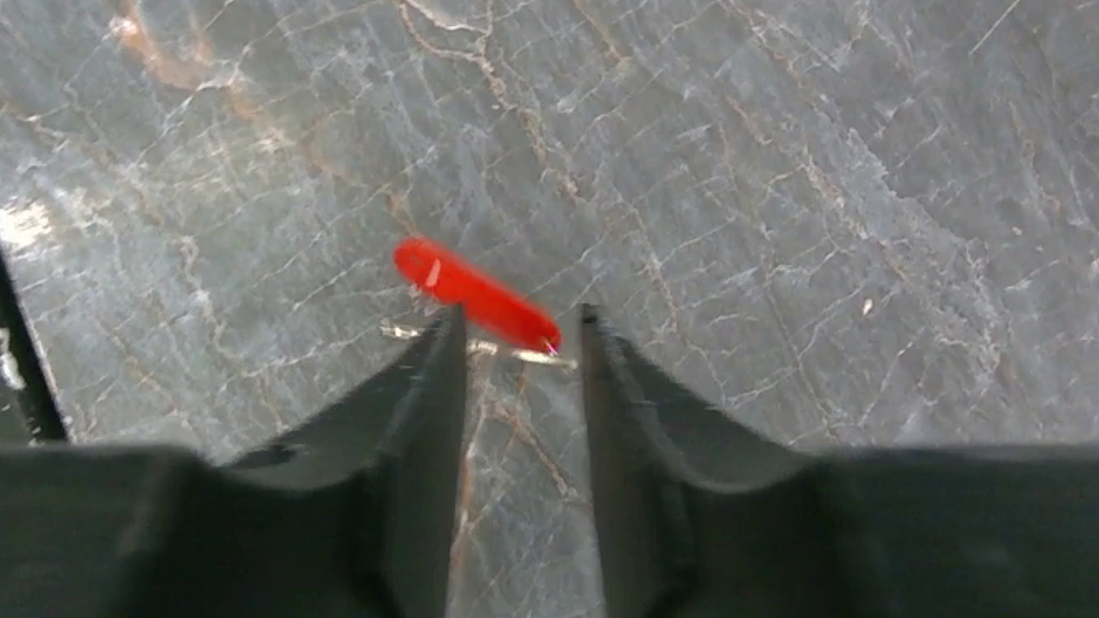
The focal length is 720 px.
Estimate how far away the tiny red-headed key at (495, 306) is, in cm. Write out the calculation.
Actual size ≈ 5.2 cm
Endpoints: (398, 248), (558, 344)
Apparent size = √((558 - 398)² + (344 - 248)²) = 187 px
Depth = focal length × actual size / apparent size = 720 × 5.2 / 187 = 20.0 cm
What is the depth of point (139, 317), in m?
0.174
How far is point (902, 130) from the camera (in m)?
0.250
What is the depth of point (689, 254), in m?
0.219
